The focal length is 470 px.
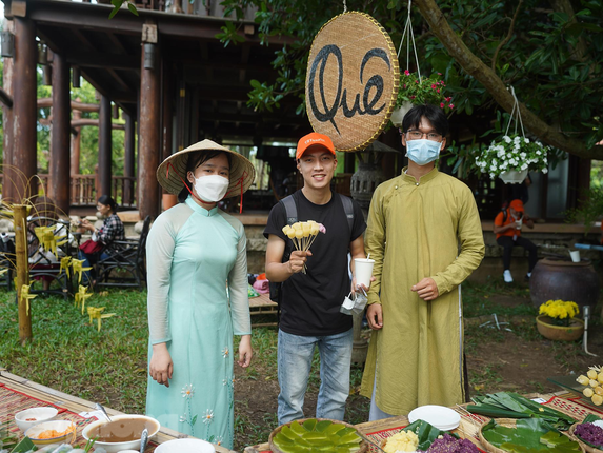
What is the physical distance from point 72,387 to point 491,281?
794 cm

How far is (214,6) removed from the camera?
28.7 ft

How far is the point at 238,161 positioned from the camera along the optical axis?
2.56 metres

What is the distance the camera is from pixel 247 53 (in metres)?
9.15

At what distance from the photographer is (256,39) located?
8.51m

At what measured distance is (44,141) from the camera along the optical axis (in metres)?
28.1

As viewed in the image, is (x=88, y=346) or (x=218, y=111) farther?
(x=218, y=111)

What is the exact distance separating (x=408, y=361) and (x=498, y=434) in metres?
0.90

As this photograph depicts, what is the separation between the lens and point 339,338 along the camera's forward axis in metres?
2.64

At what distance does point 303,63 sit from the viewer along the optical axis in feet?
17.8

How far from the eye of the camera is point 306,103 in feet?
10.8

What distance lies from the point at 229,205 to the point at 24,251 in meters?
8.70

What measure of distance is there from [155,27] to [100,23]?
939 millimetres

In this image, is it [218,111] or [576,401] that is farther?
[218,111]

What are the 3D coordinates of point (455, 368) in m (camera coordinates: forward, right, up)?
(2.61, 0.85, -0.79)

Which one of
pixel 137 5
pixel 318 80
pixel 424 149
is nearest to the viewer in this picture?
pixel 424 149

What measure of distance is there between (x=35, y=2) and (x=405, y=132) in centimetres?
821

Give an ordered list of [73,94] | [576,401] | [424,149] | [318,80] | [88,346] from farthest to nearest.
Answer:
[73,94] → [88,346] → [318,80] → [424,149] → [576,401]

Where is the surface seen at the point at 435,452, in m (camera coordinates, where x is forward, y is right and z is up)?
(1.56, 0.44, -0.75)

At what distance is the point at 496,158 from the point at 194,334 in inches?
102

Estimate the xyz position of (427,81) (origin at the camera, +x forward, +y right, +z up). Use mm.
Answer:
(3001, 807, 924)

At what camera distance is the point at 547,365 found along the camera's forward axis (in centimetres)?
526

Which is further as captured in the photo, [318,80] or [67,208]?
[67,208]
